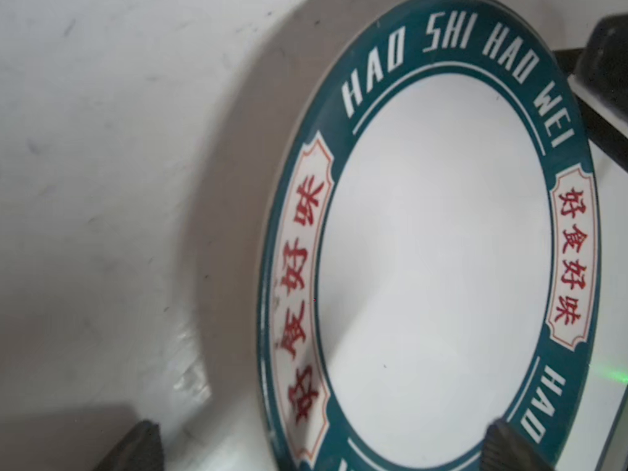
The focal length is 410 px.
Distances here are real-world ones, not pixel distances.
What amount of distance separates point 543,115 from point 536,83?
1.5cm

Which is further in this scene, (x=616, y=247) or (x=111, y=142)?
(x=616, y=247)

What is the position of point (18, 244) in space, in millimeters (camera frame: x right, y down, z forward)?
(-58, 1, 83)

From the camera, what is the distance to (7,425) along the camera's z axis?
0.086m

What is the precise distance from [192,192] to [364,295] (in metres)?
0.061

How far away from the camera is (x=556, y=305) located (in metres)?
0.197

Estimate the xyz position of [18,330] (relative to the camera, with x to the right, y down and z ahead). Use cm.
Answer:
(-5.8, 1.7, 8.5)

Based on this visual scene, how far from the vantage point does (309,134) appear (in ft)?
0.330

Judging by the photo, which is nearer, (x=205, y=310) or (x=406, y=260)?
(x=205, y=310)

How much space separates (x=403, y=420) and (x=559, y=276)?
10.6cm

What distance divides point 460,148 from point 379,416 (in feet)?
0.298

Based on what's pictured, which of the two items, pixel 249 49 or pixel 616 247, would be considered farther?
pixel 616 247

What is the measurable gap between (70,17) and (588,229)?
0.711ft

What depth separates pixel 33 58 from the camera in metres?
0.079

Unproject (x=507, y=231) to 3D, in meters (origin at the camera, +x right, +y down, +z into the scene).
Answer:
(0.082, -0.002, 0.175)

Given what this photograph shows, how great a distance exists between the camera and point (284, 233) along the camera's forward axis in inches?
4.05

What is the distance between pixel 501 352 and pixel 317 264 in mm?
105

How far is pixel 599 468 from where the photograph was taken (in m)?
0.260

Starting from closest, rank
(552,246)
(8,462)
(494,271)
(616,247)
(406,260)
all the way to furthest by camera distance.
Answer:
(8,462), (406,260), (494,271), (552,246), (616,247)

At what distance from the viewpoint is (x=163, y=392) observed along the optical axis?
0.103 metres

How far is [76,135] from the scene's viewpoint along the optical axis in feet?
0.279

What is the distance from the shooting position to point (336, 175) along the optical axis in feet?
0.383

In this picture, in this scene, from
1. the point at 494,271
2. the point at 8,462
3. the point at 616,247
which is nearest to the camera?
the point at 8,462
